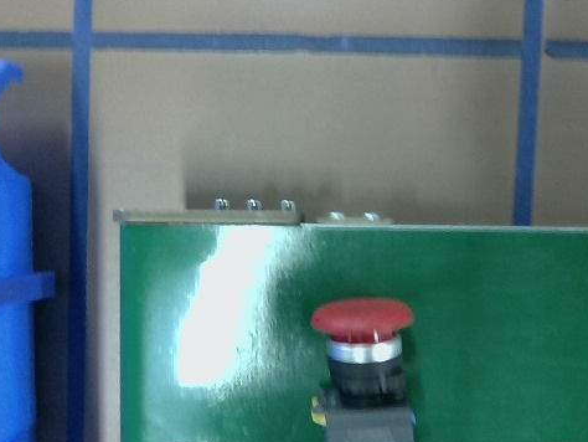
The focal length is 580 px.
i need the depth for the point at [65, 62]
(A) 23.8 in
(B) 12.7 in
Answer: B
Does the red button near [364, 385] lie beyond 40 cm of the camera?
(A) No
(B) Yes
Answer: A
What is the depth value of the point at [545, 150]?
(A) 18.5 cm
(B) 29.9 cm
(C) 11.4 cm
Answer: B
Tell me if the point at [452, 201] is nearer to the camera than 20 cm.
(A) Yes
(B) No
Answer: B
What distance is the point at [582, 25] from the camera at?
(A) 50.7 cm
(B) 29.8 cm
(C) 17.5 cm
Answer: B
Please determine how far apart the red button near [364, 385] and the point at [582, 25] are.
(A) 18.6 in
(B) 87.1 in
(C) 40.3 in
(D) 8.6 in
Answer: D
